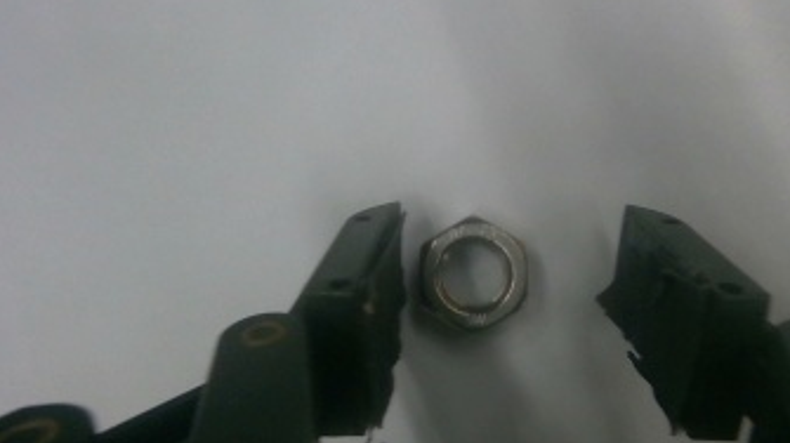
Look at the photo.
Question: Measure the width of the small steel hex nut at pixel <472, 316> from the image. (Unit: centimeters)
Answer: 2.3

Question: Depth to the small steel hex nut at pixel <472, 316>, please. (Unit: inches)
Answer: 4.3

